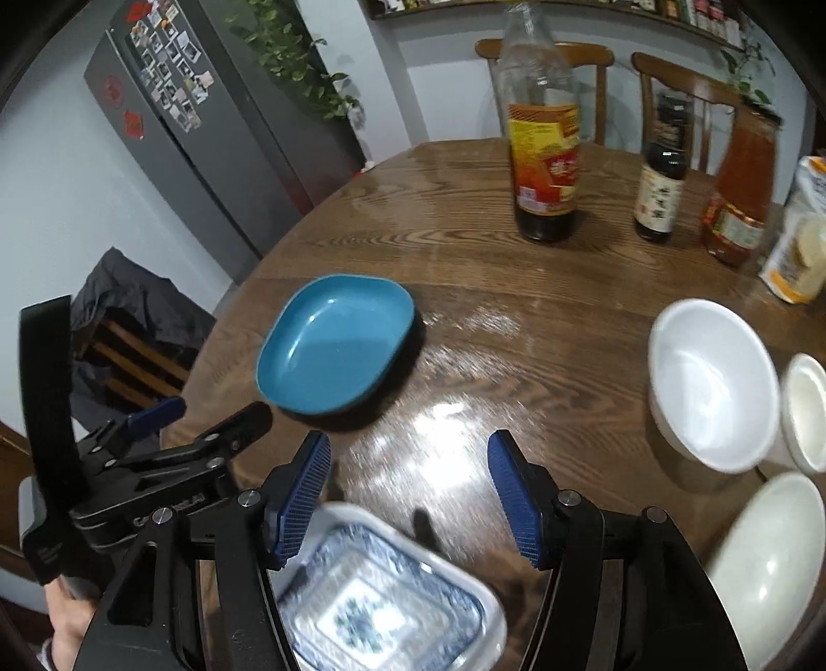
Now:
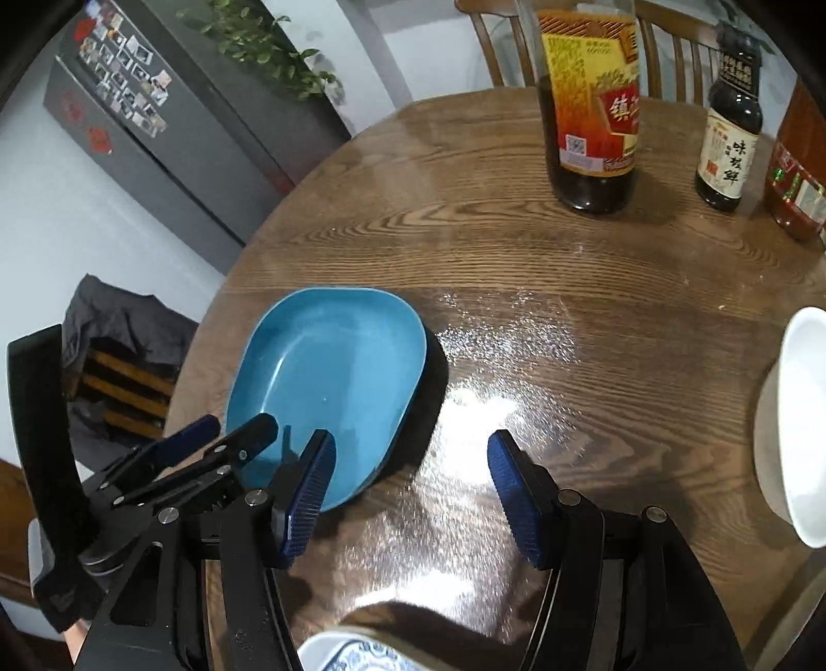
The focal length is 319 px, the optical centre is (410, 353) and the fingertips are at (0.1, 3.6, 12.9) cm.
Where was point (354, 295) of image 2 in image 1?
[367, 282]
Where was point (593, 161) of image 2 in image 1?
[539, 205]
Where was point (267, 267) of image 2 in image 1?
[296, 261]
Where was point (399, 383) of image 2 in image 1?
[390, 341]
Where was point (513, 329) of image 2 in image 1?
[474, 313]
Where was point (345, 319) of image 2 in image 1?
[357, 299]
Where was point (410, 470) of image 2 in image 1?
[395, 396]
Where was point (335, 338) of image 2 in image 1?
[348, 312]
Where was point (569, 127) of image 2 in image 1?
[523, 181]
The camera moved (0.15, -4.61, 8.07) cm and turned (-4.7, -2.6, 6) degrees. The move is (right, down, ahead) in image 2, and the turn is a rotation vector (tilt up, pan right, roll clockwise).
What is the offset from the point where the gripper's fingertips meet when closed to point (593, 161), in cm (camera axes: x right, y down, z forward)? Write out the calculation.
Match in image 1: (539, 205)
Lens distortion: too large to triangulate
Estimated depth ≈ 13.5 cm
Right of the camera ≈ 10.5 cm
Down from the camera ≈ -10.9 cm
From the fingertips = (right, down, depth) - fingertips = (10.5, -10.9, 13.5) - (0.1, 3.6, 12.9) = (10.4, -14.5, 0.6) cm
Would the fingertips close on that exact spot? no
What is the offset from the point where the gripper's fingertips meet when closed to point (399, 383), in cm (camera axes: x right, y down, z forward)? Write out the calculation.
Match in image 1: (390, 341)
Lens distortion: small
Without the rotation = (390, 341) rotated by (4.7, 2.6, -6) degrees = (402, 316)
Parallax in y = 316 - 383 = -67 px
Pixels from centre = 316 - 353 = -37 px
Depth = (focal length · move down - pixels from centre · move ahead) / parallax = (319 · (-4.61) - (-37) · 8.07) / (-67) = (-1470.59 - (-298.59)) / (-67) = -1172 / (-67) = 17.5 cm
Right of the camera = (x - centre x) · depth / focal length = (399 - 410) · 17.5 / 319 = -0.6 cm
Down from the camera = (y - centre y) · depth / focal length = (383 - 353) · 17.5 / 319 = 1.6 cm
From the fingertips = (right, down, depth) - fingertips = (-0.6, 1.6, 17.5) - (0.1, 3.6, 12.9) = (-0.7, -2.0, 4.6) cm
Would the fingertips close on that exact spot? no
